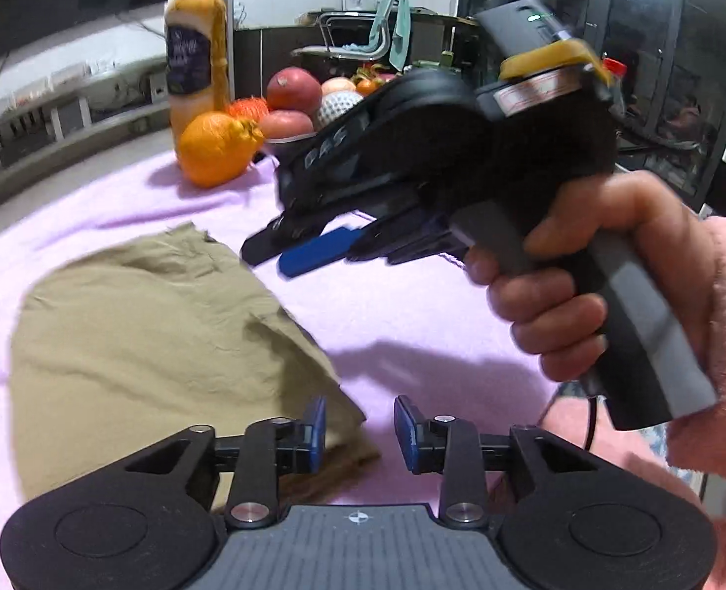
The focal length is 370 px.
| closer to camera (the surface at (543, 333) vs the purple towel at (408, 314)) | The surface at (543, 333). |
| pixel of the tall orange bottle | (195, 62) |
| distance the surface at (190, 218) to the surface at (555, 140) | 35.3 cm. |
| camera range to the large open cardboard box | No large open cardboard box in this image. |
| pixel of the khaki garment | (150, 334) |
